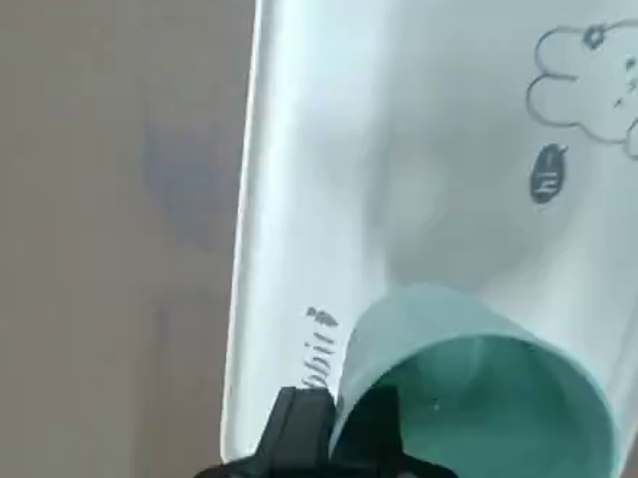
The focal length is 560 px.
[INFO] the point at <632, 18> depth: 0.229 meters
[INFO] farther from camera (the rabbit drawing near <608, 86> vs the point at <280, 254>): the point at <280, 254>
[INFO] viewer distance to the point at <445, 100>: 0.249 meters
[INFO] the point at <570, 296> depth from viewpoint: 0.273 meters
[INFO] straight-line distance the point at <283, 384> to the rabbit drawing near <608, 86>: 0.220 meters
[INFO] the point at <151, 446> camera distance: 0.331 meters
